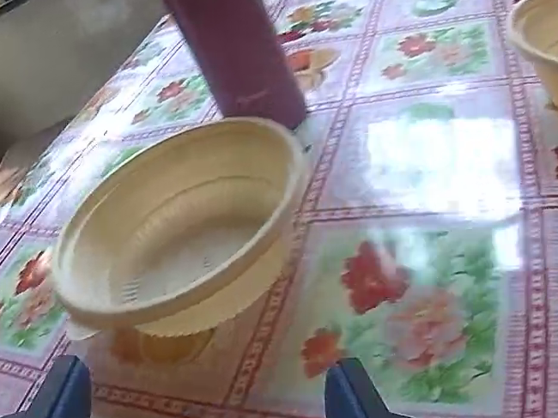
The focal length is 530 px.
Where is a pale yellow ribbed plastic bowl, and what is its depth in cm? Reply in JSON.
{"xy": [182, 238], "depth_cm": 32.7}
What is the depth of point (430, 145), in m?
0.29
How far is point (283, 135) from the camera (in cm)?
26.8
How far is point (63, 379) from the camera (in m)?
0.11
